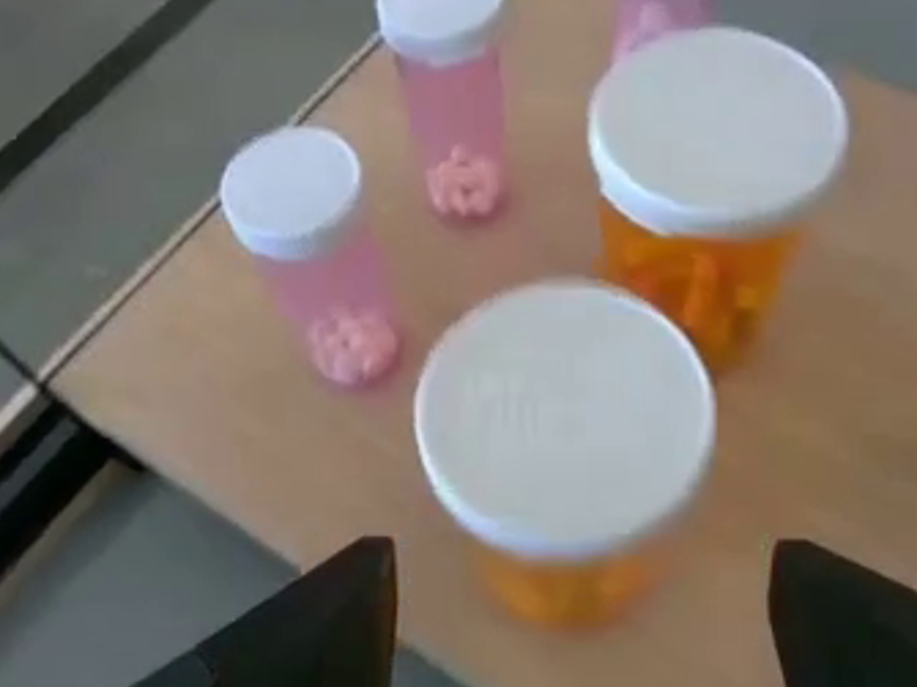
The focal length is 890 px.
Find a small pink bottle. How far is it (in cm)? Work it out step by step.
Pixel: (288, 190)
Edge pixels: (263, 271), (375, 246)
Span in pixels = √((375 - 263)² + (271 - 246)²) = 115 px
Actual span ≈ 2.3 cm
Depth = focal length · actual span / span in pixels = 890 · 2.3 / 115 = 17.8 cm
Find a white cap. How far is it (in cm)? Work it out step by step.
Pixel: (562, 400)
Edge pixels: (417, 420), (713, 420)
Span in pixels = 713 - 417 = 296 px
Actual span ≈ 4.4 cm
Depth = focal length · actual span / span in pixels = 890 · 4.4 / 296 = 13.2 cm
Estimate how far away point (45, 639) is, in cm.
23.8
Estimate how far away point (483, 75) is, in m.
0.191
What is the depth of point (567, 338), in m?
0.139
